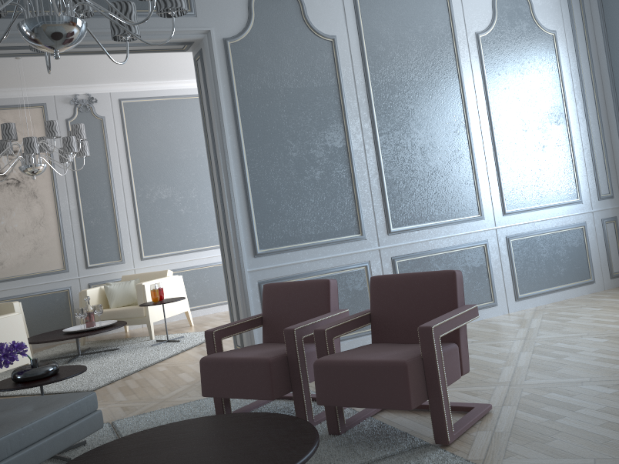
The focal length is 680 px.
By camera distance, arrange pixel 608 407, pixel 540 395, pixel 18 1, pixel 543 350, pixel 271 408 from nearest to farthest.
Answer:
1. pixel 18 1
2. pixel 608 407
3. pixel 540 395
4. pixel 271 408
5. pixel 543 350

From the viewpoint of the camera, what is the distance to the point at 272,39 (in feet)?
14.9

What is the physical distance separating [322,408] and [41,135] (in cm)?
533

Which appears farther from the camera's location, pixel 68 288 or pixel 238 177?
pixel 68 288

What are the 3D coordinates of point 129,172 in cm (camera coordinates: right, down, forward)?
(-202, -67, 773)

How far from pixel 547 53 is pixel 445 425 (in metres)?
3.87

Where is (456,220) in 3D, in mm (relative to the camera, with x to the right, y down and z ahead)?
(1096, -86, 5046)

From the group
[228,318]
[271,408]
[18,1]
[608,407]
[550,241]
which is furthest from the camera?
[228,318]

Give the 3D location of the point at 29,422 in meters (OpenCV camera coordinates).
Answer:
(-0.99, 0.67, 2.48)

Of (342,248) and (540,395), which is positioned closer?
(540,395)

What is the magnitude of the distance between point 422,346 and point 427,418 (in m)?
0.53

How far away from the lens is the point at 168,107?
7.92 meters

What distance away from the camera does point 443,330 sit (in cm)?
269

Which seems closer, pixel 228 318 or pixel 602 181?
pixel 602 181

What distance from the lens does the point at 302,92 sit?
15.2 feet

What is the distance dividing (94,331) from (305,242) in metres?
2.46

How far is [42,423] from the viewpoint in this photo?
99.4 inches

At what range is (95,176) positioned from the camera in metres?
7.59

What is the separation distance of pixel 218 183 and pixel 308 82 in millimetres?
934

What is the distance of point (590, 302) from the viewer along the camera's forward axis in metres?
5.15

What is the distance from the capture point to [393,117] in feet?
16.0

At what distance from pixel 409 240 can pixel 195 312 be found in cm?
378

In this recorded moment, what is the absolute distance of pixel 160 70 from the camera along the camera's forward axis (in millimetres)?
7315
